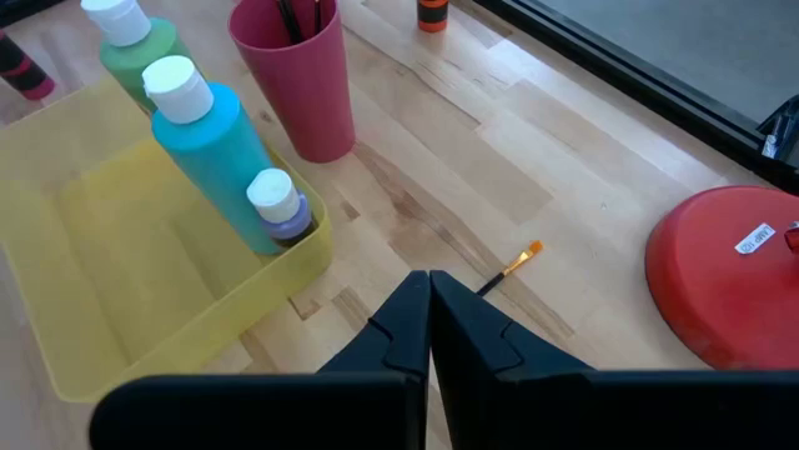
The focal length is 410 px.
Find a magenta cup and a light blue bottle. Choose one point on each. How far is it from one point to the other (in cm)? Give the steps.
Magenta cup: at (297, 70), depth ≈ 26.9 cm
Light blue bottle: at (204, 130), depth ≈ 21.0 cm
Gap across the image ≈ 6.3 cm
Depth gap = 26.9 − 21.0 = 5.9 cm
Distance = √(gap across the image² + depth gap²) = √(6.3² + 5.9²) = 8.6 cm
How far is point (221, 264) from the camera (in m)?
0.328
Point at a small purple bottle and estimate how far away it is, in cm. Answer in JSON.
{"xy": [281, 205], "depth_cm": 23.2}
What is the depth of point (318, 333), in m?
0.296
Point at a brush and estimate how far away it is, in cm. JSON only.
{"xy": [537, 245], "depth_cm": 31.5}
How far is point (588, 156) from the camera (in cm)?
35.3
